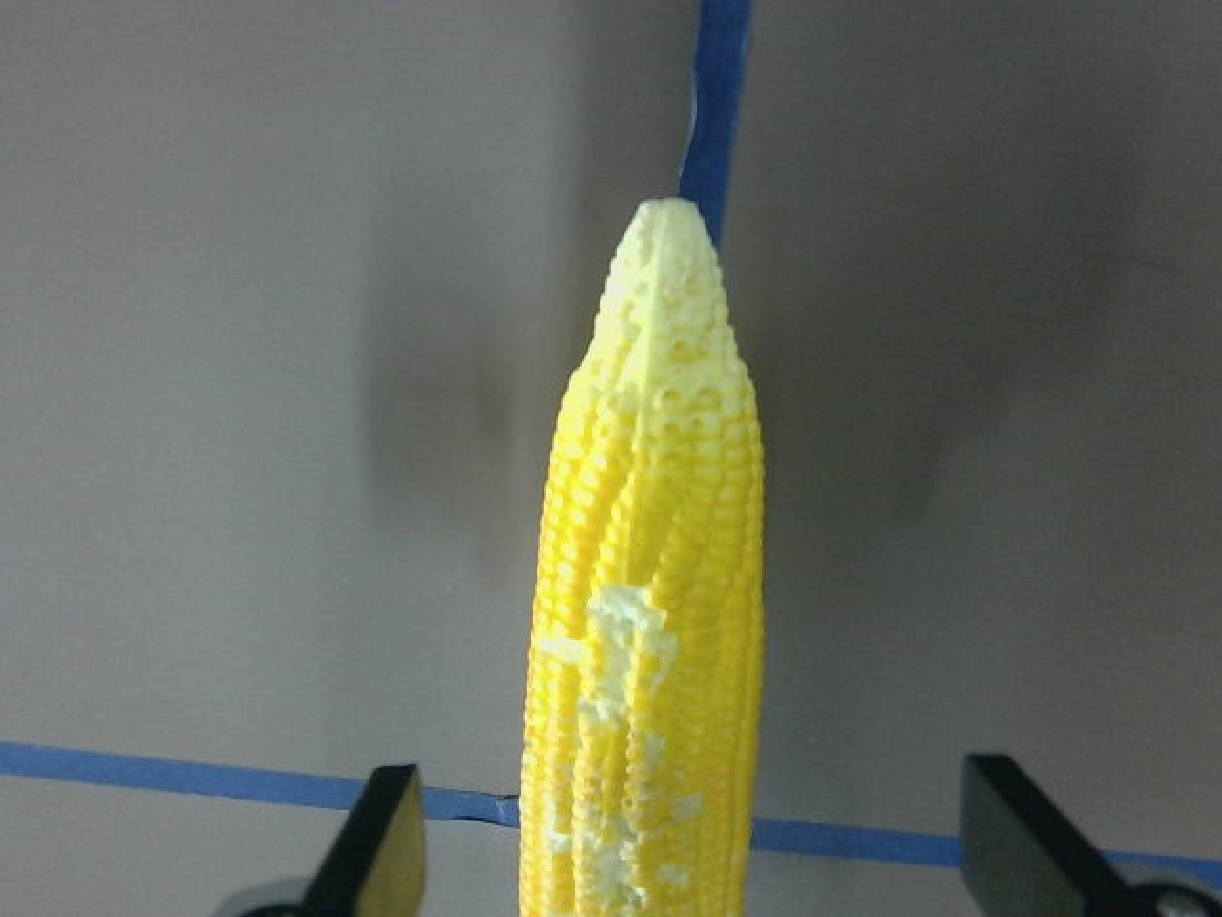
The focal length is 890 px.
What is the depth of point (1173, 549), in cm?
20.7
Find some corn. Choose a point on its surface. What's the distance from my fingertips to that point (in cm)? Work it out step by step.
Where the fingertips would meet: at (684, 779), depth ≈ 16.0 cm
Corn: at (646, 631), depth ≈ 16.6 cm
Forward = object depth − fingertip depth = 16.6 − 16.0 = 0.6 cm
Right of the fingertips ≈ -0.7 cm
Down from the fingertips ≈ -2.6 cm
Distance = √(forward² + right² + down²) = √(0.6² + (-0.7)² + (-2.6)²) = 2.8 cm
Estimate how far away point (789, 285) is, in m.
0.190
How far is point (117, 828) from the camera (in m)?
0.238
